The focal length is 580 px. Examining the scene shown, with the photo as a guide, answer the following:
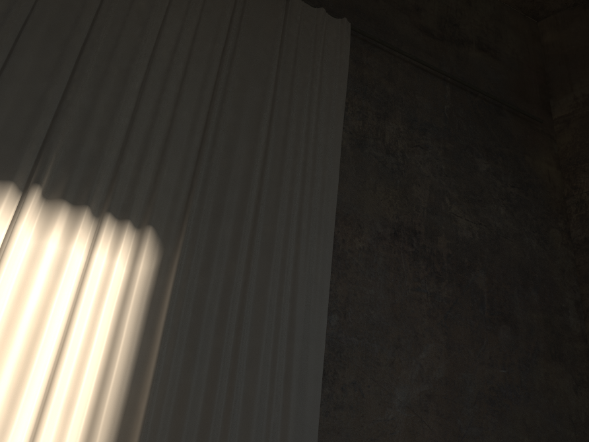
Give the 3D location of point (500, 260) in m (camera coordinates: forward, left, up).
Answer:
(7.67, -2.73, -0.53)

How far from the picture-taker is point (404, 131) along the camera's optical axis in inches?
320

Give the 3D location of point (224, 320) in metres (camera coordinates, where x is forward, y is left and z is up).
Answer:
(5.32, 0.65, -0.92)

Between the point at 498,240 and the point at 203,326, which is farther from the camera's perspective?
the point at 498,240

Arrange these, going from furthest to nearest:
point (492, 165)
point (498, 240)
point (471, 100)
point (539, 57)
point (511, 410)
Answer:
point (539, 57)
point (471, 100)
point (492, 165)
point (498, 240)
point (511, 410)

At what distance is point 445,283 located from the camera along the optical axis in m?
7.03

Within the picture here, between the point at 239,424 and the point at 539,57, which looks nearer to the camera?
the point at 239,424

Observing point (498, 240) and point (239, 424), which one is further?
point (498, 240)

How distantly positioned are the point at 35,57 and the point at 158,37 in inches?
55.4

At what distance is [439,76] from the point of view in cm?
915

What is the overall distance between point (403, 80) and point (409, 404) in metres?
4.82

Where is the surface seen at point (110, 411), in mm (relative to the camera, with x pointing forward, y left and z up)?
(4480, 1466, -1507)

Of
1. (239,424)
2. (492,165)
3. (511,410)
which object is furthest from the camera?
(492,165)

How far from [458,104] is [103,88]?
5292mm

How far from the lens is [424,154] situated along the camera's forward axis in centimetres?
807

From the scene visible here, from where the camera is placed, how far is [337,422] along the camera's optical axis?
5458mm

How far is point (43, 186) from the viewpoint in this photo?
5246 mm

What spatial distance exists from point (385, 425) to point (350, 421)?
41 cm

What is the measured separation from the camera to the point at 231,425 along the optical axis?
15.7ft

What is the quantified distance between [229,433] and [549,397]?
4.20m

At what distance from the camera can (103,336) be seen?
4807 millimetres

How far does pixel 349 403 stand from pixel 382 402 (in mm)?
396

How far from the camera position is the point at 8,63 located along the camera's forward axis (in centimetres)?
574
